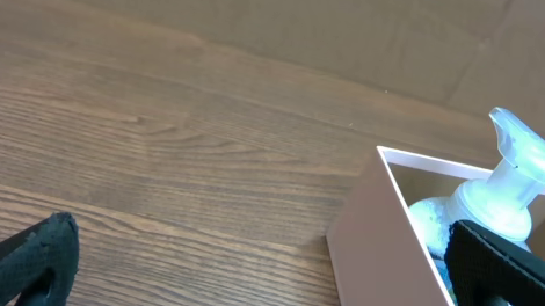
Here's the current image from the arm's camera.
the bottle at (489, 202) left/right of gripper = right
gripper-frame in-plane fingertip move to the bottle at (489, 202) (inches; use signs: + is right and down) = [5.0, 2.8]
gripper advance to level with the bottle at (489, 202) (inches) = 3.7
